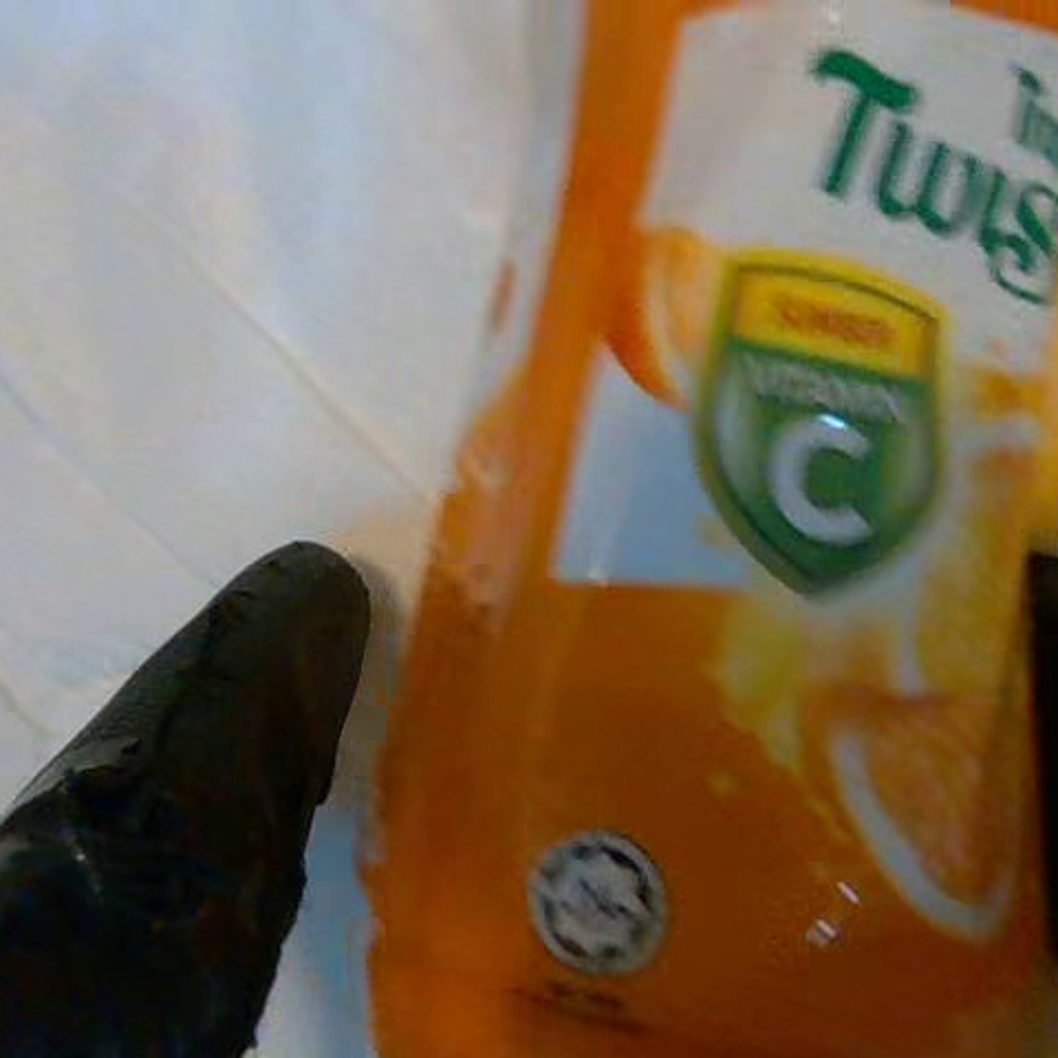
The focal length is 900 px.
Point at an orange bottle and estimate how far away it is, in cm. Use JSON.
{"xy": [708, 783], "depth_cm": 7.1}
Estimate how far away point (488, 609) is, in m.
0.08
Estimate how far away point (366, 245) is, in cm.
10.6
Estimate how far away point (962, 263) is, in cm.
7.3
